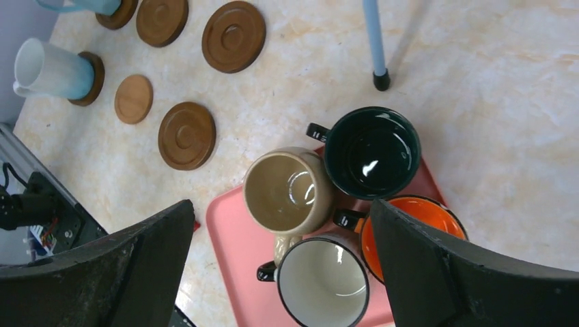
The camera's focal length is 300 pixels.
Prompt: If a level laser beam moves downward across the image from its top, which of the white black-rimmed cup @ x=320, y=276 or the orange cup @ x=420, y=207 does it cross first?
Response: the orange cup

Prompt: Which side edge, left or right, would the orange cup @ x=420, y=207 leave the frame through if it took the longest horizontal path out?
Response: left

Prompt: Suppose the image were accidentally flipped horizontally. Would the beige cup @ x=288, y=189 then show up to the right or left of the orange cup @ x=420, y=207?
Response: right

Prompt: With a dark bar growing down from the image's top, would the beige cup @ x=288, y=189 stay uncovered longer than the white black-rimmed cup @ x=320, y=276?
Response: no

